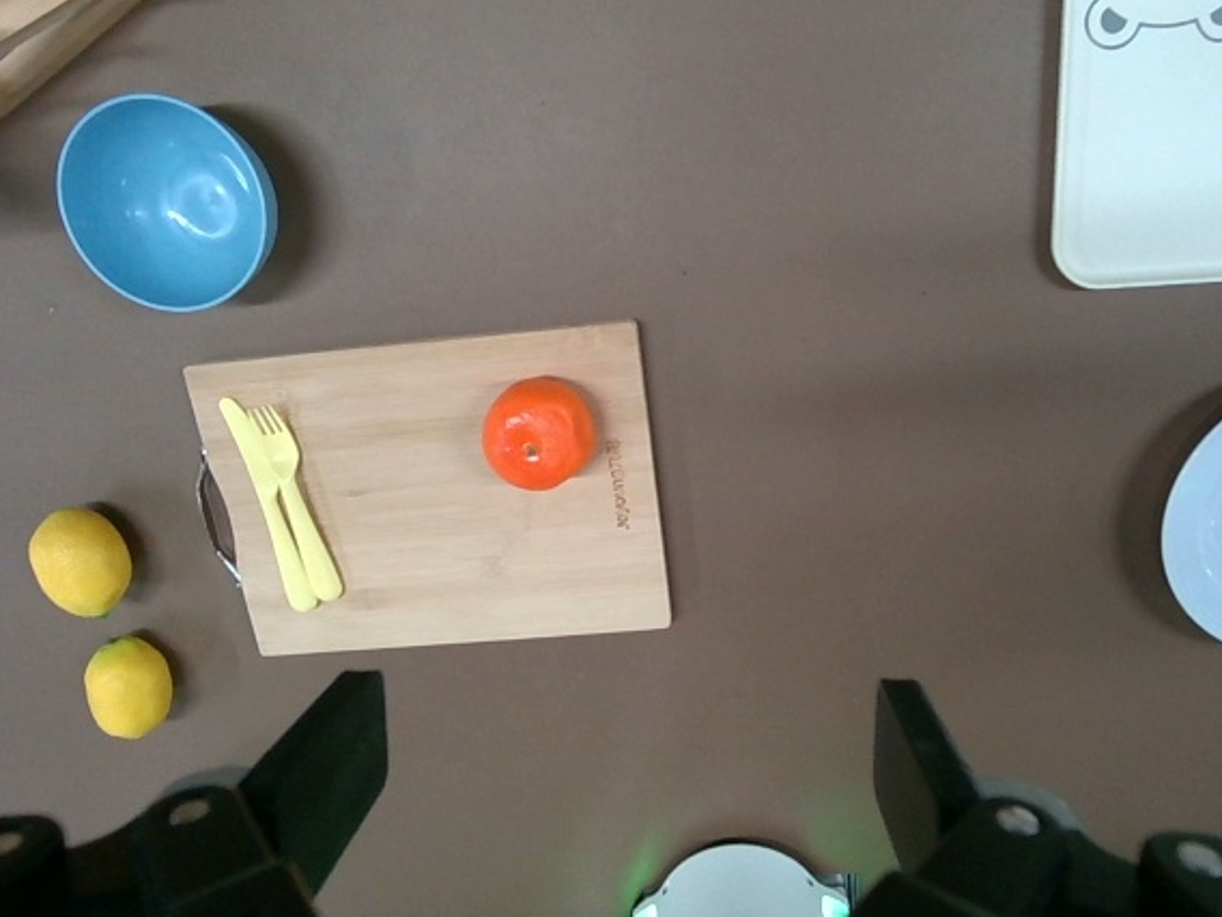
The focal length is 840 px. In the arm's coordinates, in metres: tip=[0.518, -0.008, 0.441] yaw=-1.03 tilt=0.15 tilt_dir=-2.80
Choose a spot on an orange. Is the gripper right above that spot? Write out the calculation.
Orange: at (536, 427)
Where the gripper would land: (687, 351)
Error right in the picture ~ -0.097 m
Error up in the picture ~ -0.036 m
Picture right, in the arm's axes = (cos(yaw), sin(yaw)) = (cos(-1.03), sin(-1.03)) = (0.515, -0.857)
Picture up, in the arm's axes = (-sin(yaw), cos(yaw)) = (0.857, 0.515)
Move = error right * picture right + error up * picture up = -0.097 * (0.515, -0.857) + (-0.036) * (0.857, 0.515) = (-0.081, 0.065) m
Target = tip + move = (0.518, -0.008) + (-0.081, 0.065) = (0.437, 0.057) m
Length of the move = sqrt((-0.081)**2 + 0.065**2) = 0.104 m
Lined up (within 0.02 m)? 0.104 >= 0.02, so no
